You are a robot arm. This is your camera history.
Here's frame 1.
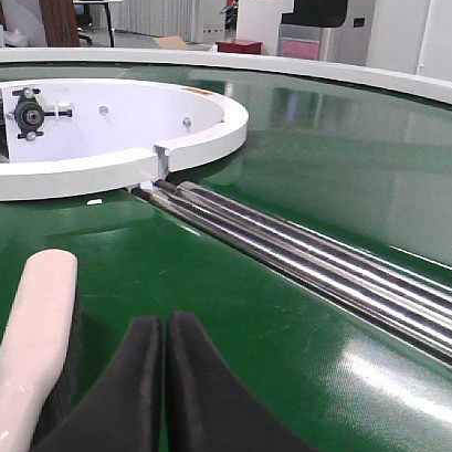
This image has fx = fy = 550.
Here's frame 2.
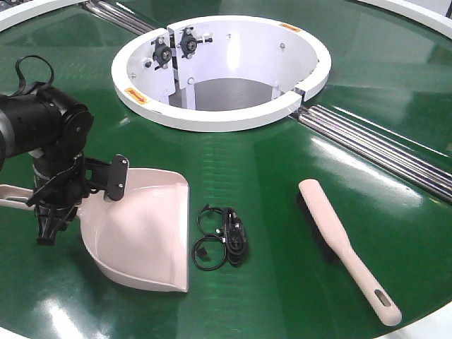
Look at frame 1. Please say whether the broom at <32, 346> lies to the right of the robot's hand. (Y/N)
N
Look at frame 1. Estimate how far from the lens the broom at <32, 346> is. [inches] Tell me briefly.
11.8 inches or so.
